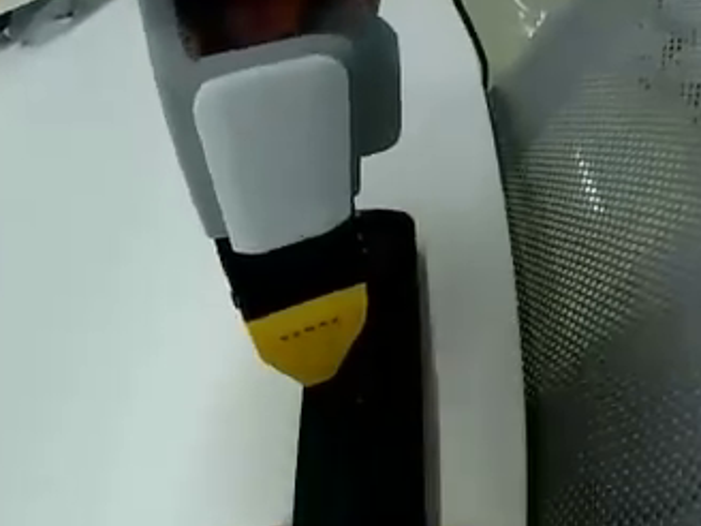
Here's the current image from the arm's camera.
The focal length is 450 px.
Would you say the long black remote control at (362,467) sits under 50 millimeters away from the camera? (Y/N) N
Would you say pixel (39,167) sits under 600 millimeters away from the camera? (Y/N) Y
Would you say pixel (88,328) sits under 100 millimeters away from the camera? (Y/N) N
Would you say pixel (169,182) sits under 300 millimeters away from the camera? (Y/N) Y
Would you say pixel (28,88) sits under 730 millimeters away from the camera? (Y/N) Y
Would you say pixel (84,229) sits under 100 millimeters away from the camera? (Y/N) N
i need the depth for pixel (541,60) around 207 millimeters
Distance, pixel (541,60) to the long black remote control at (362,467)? around 212 millimeters
